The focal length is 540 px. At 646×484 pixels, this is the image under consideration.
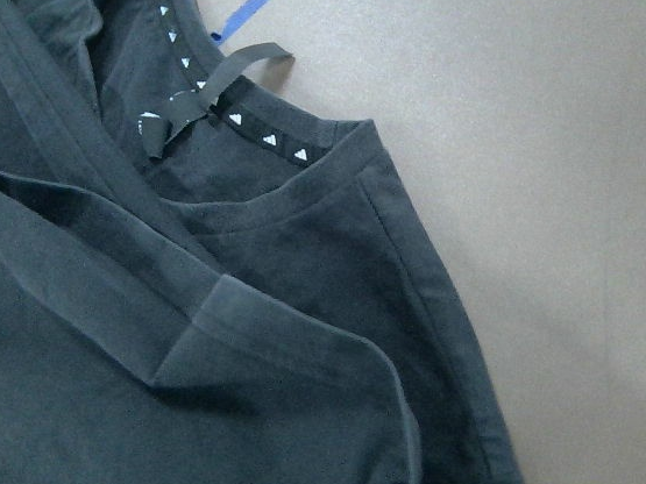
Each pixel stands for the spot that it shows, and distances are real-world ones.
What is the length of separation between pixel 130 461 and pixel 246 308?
77 mm

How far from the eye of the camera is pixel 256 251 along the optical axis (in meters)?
0.239

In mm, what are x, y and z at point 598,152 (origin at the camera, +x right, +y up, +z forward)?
(107, 34, 206)

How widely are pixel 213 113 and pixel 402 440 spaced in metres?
0.174

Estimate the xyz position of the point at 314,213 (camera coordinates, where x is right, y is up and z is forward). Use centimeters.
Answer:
(-0.3, 1.2, 23.0)

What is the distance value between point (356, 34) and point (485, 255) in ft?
0.411

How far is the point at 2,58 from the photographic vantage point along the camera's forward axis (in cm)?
32.2

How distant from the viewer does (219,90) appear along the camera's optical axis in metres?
0.260

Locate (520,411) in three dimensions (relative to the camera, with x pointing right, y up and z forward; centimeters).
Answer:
(7.0, -6.0, 19.2)

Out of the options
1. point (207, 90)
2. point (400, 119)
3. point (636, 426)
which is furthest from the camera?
point (207, 90)

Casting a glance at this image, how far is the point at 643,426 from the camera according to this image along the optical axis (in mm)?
178

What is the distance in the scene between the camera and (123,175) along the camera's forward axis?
10.44 inches

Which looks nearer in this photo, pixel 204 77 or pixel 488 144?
pixel 488 144

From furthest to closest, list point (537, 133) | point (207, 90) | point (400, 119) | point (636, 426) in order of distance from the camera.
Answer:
1. point (207, 90)
2. point (400, 119)
3. point (537, 133)
4. point (636, 426)

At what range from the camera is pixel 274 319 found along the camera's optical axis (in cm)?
19.5

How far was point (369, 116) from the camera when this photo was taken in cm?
24.4

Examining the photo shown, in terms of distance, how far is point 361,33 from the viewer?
0.257 meters

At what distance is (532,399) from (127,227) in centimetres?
18.8

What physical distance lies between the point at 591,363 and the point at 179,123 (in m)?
0.213

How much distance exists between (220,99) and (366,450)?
0.571 ft

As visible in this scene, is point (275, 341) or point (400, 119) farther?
point (400, 119)

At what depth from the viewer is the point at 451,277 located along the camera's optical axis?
213mm
